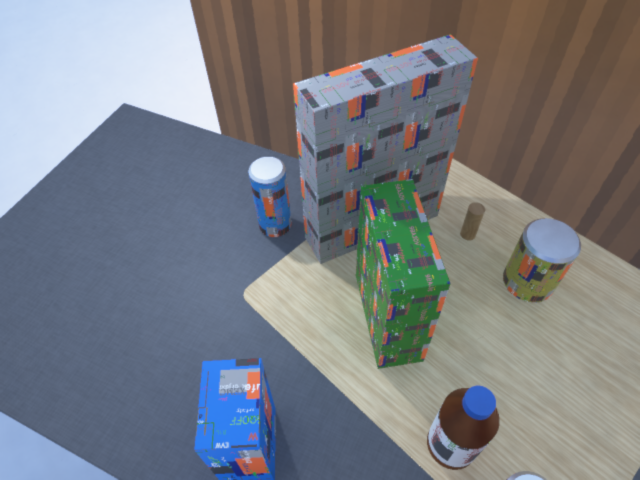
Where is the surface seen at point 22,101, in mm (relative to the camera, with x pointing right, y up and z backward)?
(-1238, 577, -2124)

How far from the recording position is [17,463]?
1.270 meters

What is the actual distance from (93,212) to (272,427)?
0.494 metres

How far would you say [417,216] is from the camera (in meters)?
0.582

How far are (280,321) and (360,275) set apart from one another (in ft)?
0.433

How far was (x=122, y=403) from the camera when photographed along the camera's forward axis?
2.185 feet

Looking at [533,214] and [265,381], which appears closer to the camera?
[265,381]

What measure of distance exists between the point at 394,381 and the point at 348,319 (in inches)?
4.28

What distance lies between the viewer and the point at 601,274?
76.5 cm

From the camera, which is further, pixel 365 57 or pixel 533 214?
pixel 365 57

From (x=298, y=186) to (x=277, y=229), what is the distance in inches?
4.65

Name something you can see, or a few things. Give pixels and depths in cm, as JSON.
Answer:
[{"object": "bottle", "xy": [463, 427], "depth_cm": 51.7}]

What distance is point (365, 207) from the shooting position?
60.3 centimetres

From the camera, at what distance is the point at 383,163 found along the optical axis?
67.1cm

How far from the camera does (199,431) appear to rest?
48.6cm

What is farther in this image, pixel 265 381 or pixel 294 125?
pixel 294 125

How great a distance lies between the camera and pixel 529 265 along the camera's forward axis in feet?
2.231

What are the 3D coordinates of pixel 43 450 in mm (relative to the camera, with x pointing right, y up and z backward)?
(-697, -531, -1287)
